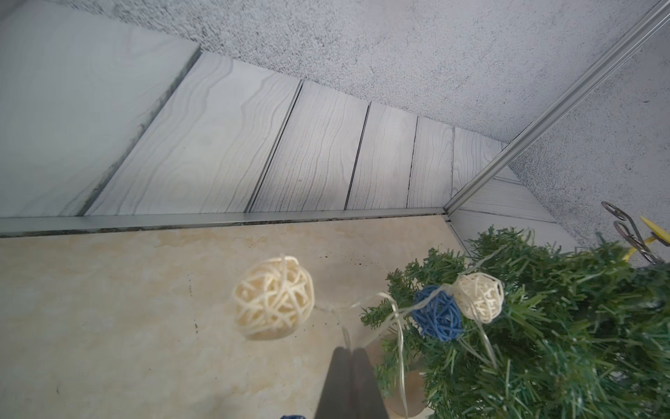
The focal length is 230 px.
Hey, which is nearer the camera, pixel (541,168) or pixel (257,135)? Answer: pixel (257,135)
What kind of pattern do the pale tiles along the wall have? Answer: They have a wavy wood-grain pattern.
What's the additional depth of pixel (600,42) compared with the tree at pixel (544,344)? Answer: 304 mm
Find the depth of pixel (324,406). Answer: 65 mm
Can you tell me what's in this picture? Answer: Woven-looking cream and blue balls on a string hang by a bushy green artificial plant on a beige surface, with pale wood-grain tiles and a rough grey wall behind.
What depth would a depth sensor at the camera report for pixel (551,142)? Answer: 609 mm
